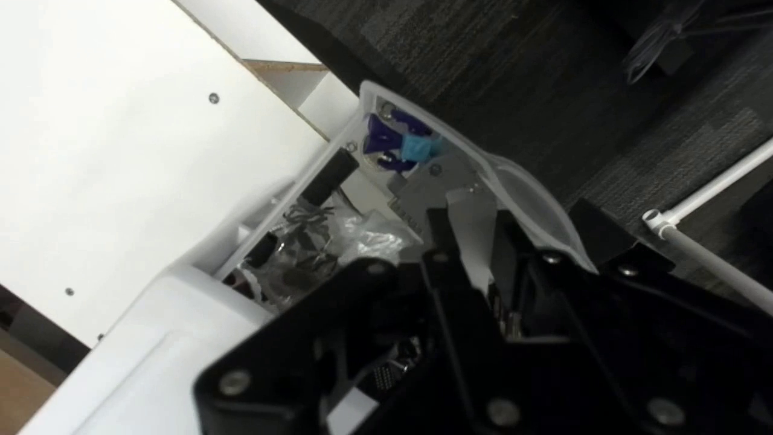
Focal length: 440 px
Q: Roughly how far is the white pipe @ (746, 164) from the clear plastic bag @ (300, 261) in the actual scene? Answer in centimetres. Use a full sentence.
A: The direct distance between the white pipe @ (746, 164) and the clear plastic bag @ (300, 261) works out to 119.4cm.
